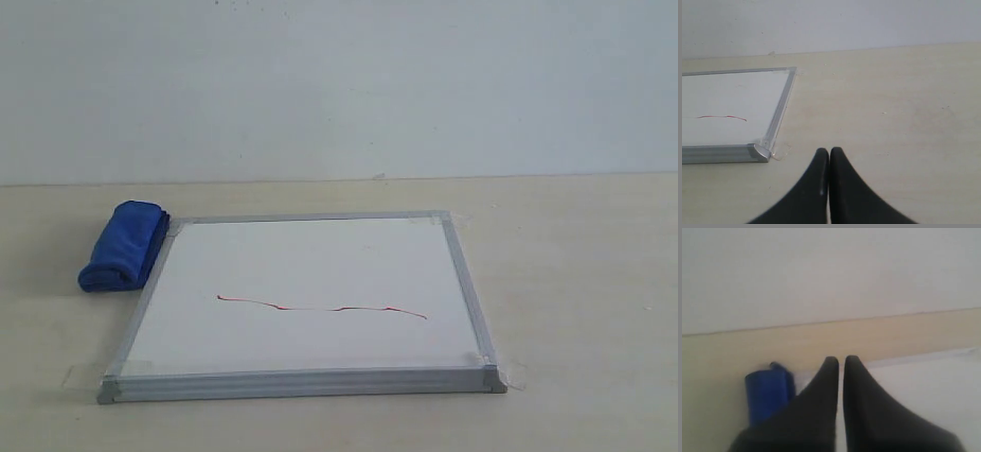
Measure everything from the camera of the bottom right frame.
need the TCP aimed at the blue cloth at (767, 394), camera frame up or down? down
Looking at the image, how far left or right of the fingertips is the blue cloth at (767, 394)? 0.125 m to the left
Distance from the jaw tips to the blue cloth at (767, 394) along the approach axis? 0.239 m
